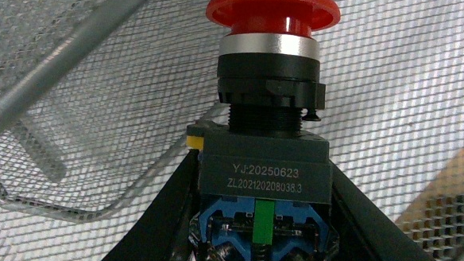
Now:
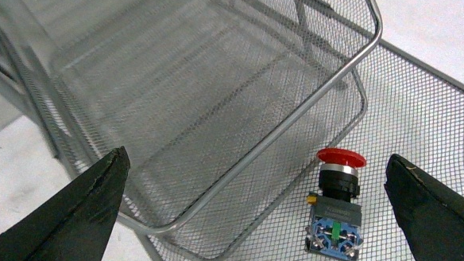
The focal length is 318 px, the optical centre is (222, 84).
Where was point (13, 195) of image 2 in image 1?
out of view
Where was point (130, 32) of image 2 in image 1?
out of view
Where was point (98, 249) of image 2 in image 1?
on the gripper
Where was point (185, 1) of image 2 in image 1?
out of view
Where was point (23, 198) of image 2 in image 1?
out of view
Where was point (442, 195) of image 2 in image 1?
on the gripper
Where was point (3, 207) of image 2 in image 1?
out of view
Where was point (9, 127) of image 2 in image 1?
out of view
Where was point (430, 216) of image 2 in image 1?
on the gripper
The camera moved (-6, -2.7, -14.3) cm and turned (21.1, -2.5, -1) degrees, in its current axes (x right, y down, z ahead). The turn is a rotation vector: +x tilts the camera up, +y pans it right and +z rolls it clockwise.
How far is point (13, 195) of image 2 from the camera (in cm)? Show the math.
Same point in image 1: out of view, so can't triangulate
Depth ≈ 36.6 cm
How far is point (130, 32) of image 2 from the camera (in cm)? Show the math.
Same point in image 1: out of view, so can't triangulate
Depth ≈ 43.2 cm
